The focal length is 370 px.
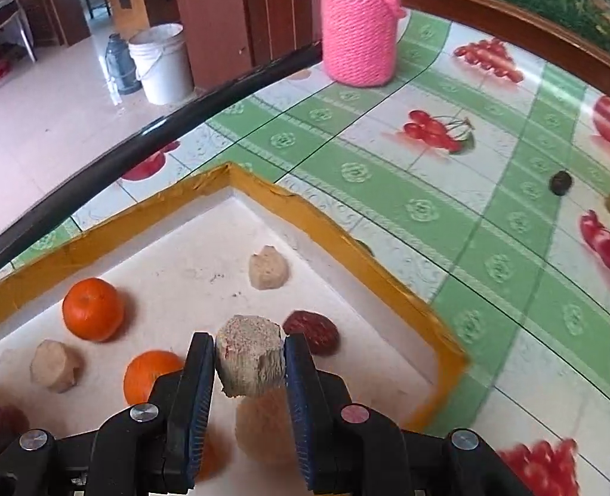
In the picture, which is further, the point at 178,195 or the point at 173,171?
the point at 173,171

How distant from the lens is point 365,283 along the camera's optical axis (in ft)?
0.58

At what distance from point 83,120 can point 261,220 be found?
78.81 inches

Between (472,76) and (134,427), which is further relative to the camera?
(472,76)

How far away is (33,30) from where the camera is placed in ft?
8.30

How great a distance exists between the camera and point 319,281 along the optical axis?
8.24 inches

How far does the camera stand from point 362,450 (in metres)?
0.07

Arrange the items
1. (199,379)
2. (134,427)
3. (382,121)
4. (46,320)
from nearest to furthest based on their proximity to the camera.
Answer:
(134,427)
(199,379)
(46,320)
(382,121)

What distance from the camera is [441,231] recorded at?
236 millimetres

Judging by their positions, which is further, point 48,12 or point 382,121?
point 48,12

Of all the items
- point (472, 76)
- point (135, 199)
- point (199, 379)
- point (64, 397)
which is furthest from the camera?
point (472, 76)

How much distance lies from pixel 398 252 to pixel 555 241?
0.14 meters

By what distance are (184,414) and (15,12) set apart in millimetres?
3813

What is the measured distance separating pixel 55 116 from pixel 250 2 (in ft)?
4.79

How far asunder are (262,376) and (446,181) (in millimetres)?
218

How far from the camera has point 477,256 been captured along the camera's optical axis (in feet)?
0.74

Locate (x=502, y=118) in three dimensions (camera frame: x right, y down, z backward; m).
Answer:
(0.215, -0.134, -0.333)

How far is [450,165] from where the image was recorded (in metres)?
0.28

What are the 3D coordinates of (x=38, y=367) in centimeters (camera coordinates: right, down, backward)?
(-14.2, 6.7, -15.3)

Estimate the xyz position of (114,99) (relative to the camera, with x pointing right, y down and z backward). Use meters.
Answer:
(-1.075, -0.873, -1.793)

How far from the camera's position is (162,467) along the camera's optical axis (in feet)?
0.20

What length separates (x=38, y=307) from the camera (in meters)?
0.18
